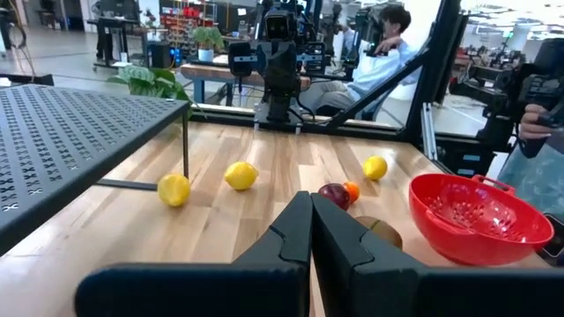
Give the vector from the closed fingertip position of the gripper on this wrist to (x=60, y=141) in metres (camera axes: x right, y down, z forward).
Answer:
(-0.196, -0.035, 0.125)

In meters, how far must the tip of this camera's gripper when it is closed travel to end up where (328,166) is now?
0.48

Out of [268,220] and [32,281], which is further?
[268,220]

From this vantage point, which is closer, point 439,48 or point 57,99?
point 57,99

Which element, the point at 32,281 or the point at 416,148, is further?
the point at 416,148

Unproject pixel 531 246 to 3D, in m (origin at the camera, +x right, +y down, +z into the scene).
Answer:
(0.247, 0.085, 0.281)

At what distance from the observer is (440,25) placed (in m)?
0.65

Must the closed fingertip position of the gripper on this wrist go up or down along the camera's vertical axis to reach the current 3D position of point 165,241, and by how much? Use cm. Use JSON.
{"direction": "down", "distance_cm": 7.4}

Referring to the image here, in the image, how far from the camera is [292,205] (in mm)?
92

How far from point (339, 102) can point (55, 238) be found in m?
1.36

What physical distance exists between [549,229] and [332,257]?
0.36 metres

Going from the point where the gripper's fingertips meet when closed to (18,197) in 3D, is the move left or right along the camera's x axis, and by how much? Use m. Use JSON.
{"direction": "left", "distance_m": 0.160}

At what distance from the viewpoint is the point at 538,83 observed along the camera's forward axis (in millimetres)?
590

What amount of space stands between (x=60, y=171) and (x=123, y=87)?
48.4 cm

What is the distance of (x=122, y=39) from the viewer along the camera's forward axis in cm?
368.3

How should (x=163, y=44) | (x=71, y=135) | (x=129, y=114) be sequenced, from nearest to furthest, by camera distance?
(x=71, y=135) < (x=129, y=114) < (x=163, y=44)

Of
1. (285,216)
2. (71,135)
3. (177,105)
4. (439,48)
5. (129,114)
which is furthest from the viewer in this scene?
(439,48)

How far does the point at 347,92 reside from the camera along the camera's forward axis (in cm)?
152.2

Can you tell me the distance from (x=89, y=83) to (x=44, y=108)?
3.36 meters

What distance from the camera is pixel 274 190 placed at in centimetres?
46.9

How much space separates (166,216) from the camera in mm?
373

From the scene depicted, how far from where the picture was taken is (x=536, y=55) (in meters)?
0.60

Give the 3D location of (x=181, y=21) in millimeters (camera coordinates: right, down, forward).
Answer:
(-1292, -1750, 3557)

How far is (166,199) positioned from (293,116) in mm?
456

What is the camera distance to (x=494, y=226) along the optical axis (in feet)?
1.17

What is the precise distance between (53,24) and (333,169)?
204.00 inches

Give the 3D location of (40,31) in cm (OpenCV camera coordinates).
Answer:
(-350.0, -186.1, 405.5)
